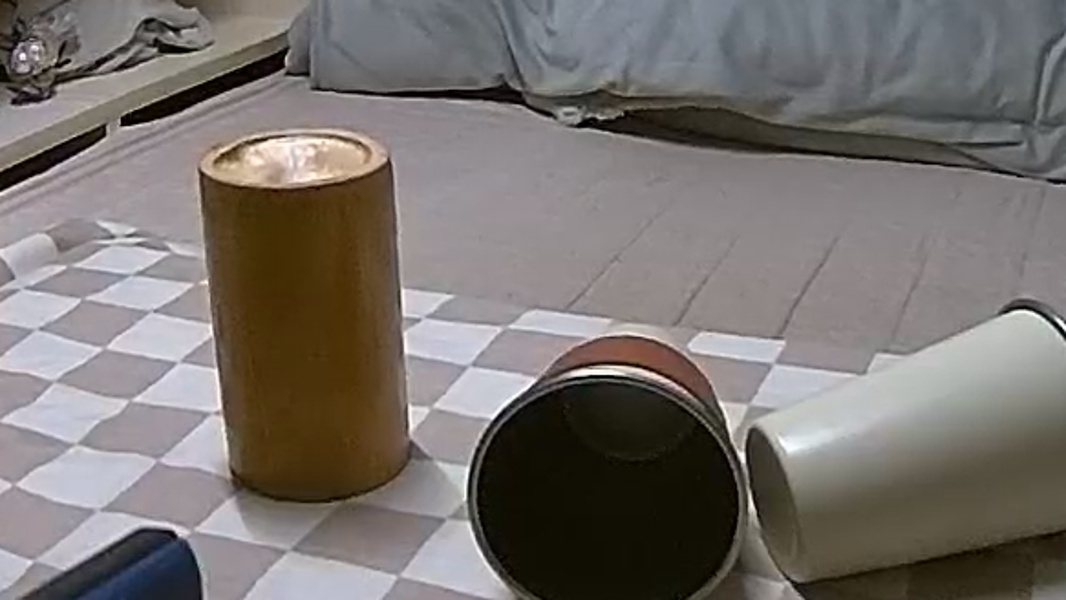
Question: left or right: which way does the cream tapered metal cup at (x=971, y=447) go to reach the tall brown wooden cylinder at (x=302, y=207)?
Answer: left

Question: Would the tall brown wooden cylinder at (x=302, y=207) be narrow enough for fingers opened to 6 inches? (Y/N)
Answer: Y

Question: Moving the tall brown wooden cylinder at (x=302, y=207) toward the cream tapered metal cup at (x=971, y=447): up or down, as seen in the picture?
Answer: down

